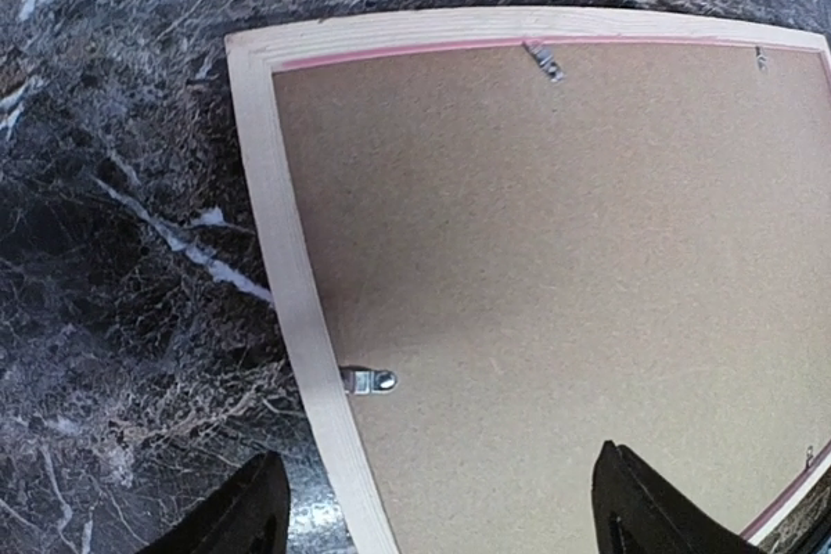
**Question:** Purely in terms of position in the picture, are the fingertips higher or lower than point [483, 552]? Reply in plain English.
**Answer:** In the picture, the fingertips appear higher than point [483, 552].

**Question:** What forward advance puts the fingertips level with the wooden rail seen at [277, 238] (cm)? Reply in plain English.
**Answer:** Along where the gripper points, the separation between its tips and the wooden rail seen at [277, 238] is 7 centimeters.

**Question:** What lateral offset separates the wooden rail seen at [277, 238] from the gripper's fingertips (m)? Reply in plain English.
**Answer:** Measured sideways from the fingers, the position of the wooden rail seen at [277, 238] is 0.05 meters left.

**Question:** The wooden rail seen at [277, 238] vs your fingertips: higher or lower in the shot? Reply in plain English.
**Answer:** In the shot, the wooden rail seen at [277, 238] appears higher than the fingertips.

